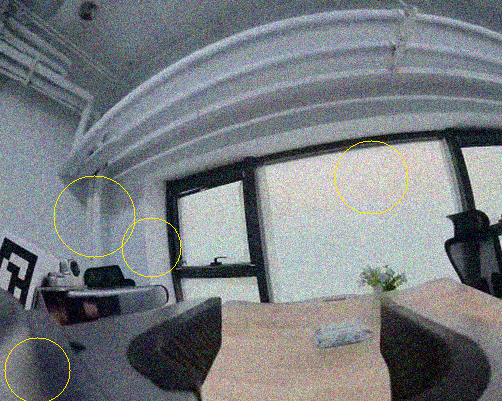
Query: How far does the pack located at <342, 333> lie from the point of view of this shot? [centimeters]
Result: 43.2 cm
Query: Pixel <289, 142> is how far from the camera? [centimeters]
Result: 125.1 cm
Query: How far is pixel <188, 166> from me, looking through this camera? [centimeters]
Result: 151.4 cm
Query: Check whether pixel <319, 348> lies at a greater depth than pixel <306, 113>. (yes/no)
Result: No
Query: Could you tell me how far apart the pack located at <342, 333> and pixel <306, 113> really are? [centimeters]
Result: 121.4 cm
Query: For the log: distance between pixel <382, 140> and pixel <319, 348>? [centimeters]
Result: 142.6 cm
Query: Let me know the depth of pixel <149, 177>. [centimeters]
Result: 164.2 cm
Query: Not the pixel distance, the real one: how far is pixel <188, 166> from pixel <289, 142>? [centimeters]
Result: 85.0 cm
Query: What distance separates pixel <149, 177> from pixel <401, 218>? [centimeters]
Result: 218.0 cm
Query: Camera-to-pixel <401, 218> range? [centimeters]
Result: 100.7 cm
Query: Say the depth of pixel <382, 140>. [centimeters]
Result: 110.1 cm
